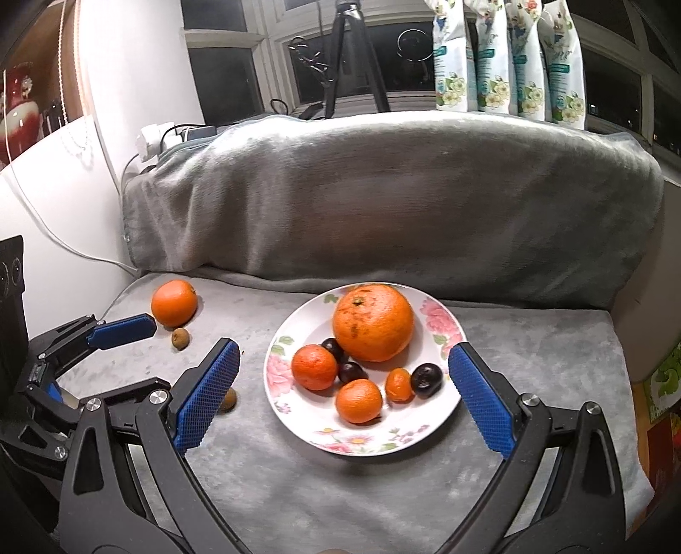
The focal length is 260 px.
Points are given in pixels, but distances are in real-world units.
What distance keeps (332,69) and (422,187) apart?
0.19 meters

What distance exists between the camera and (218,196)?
0.29 meters

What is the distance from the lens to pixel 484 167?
18.4 cm

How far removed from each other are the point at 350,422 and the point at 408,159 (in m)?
0.22

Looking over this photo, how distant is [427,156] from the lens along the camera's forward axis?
0.647 ft

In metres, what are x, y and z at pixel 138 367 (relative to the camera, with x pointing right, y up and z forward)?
(-0.283, -0.137, 0.264)

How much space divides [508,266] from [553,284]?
6.3cm

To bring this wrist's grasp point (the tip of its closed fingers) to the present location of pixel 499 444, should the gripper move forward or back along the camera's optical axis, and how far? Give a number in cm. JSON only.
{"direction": "back", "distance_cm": 7.1}

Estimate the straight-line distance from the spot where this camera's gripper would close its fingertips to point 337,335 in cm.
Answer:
9.6

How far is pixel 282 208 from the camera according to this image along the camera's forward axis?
0.858ft

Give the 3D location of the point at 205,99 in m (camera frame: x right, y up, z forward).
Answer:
(-0.436, 0.541, 0.621)

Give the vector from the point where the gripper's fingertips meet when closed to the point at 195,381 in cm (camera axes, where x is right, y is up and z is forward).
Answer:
(-5.3, -0.3, -5.3)

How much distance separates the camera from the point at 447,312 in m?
0.23

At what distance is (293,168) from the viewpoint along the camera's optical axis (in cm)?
23.4

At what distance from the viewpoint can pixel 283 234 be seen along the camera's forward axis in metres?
0.29

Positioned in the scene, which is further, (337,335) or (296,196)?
(296,196)

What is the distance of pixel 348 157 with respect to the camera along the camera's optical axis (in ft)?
0.72

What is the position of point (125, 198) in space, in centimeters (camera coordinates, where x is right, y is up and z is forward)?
(-42.3, 13.8, 36.8)

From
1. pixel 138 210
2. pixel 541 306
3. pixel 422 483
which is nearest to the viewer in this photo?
pixel 422 483

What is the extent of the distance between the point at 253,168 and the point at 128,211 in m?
0.34

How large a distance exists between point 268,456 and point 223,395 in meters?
0.14

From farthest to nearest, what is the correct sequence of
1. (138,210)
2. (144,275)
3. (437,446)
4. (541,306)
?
(144,275) → (138,210) → (541,306) → (437,446)

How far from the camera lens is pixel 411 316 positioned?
21.9cm

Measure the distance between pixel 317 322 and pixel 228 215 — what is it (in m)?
0.18

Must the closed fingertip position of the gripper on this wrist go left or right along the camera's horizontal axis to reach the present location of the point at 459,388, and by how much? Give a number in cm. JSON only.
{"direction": "right", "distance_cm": 4.9}

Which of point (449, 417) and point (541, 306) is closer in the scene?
point (449, 417)

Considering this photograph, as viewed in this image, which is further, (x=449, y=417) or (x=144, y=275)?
(x=144, y=275)
